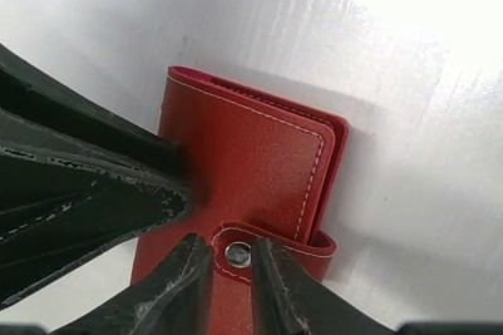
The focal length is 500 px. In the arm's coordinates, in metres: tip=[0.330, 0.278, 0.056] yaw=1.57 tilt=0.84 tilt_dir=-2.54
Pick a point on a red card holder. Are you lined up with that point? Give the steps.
Red card holder: pixel (262, 153)
Going straight down, the gripper lands at: (268, 228)
Error right in the picture ~ -0.002 m
Error up in the picture ~ 0.025 m
Picture right, in the arm's axes = (cos(yaw), sin(yaw)) = (cos(1.57), sin(1.57)) = (0.001, 1.000)
Picture up, in the arm's axes = (-sin(yaw), cos(yaw)) = (-1.000, 0.001)
Move = error right * picture right + error up * picture up = -0.002 * (0.001, 1.000) + 0.025 * (-1.000, 0.001) = (-0.025, -0.002) m
Target = tip + move = (0.330, 0.278) + (-0.025, -0.002) = (0.305, 0.276) m
Distance to move = sqrt((-0.025)**2 + (-0.002)**2) = 0.025 m
Lined up (within 0.02 m)? 0.025 >= 0.02, so no
